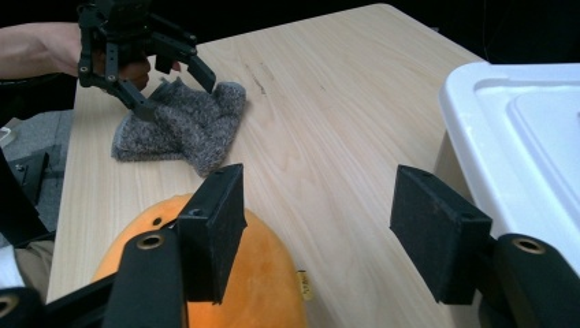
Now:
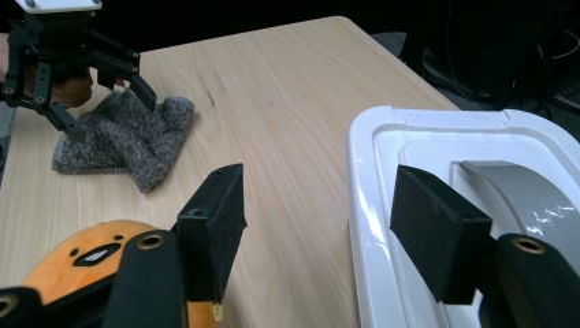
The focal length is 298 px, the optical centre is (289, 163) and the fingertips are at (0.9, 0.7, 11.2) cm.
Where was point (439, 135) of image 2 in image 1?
[550, 90]
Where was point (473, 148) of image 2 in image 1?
out of view
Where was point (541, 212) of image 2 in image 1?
out of view
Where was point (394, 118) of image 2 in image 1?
[494, 73]
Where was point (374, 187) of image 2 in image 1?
[491, 141]
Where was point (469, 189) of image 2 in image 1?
out of view
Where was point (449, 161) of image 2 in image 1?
[575, 113]
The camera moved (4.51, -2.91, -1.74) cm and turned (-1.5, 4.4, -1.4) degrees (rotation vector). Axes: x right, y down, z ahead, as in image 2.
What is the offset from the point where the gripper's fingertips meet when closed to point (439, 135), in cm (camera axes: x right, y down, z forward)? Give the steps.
In image 1: (550, 90)
Lens distortion: small
Corrected for the turn = (550, 90) rotated by (1.5, -4.4, 1.4) degrees = (515, 92)
Shift in x = 515 − 439 = 76 px
Pixels from centre = 515 − 289 = 226 px
Depth = (focal length × move right − pixels from centre × move ahead) ÷ shift = (298 × 4.51 − 226 × (-1.74)) ÷ 76 = (1343.98 − (-393.24)) ÷ 76 = 1737.22 ÷ 76 = 22.9 cm
Right of the camera = (x − centre x) × depth ÷ focal length = (439 − 289) × 22.9 ÷ 298 = 11.5 cm
Down from the camera = (y − centre y) × depth ÷ focal length = (135 − 163) × 22.9 ÷ 298 = -2.2 cm
Offset = (right, down, depth) − fingertips = (11.5, -2.2, 22.9) − (0.9, 0.7, 11.2) = (10.6, -2.9, 11.7) cm
If I closed now, would that point be between the fingertips? no
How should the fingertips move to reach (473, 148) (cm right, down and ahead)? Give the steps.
In image 1: out of view, so can't triangulate
Depth ≈ 21.6 cm
Right of the camera = (x − centre x) × depth ÷ focal length = (473 − 289) × 21.6 ÷ 298 = 13.3 cm
Down from the camera = (y − centre y) × depth ÷ focal length = (148 − 163) × 21.6 ÷ 298 = -1.1 cm
Offset = (right, down, depth) − fingertips = (13.3, -1.1, 21.6) − (0.9, 0.7, 11.2) = (12.4, -1.8, 10.4) cm
If I closed now, would that point be between the fingertips? no
